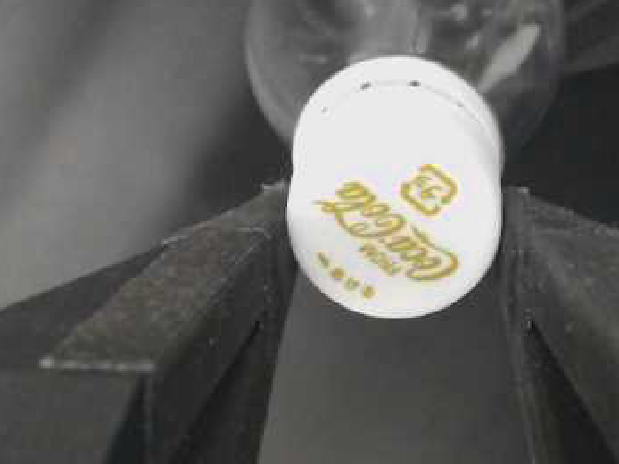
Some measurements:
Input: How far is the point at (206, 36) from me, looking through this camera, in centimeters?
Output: 37 cm.
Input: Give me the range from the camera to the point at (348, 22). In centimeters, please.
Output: 21 cm.
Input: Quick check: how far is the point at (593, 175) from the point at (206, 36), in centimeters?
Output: 13 cm.
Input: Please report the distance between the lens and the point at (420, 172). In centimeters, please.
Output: 16 cm.
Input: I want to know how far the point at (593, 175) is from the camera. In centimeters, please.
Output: 38 cm.
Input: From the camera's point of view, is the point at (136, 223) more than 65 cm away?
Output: Nope.
